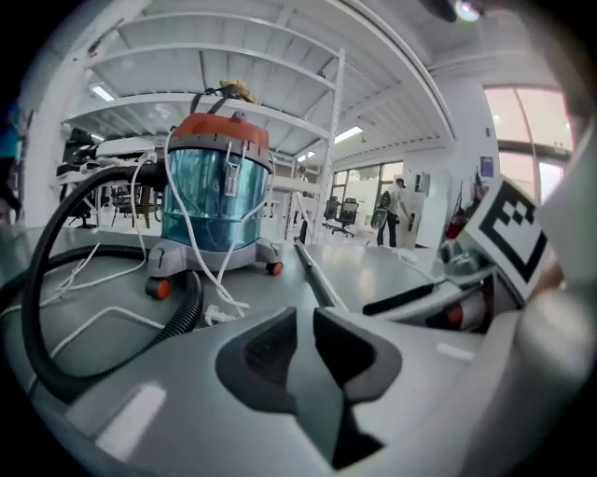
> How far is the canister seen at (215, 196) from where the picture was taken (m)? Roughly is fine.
The canister seen at (215, 196) sits about 0.26 m away.
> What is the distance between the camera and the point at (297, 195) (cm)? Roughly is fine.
Its depth is about 119 cm.
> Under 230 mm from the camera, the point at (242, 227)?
No.
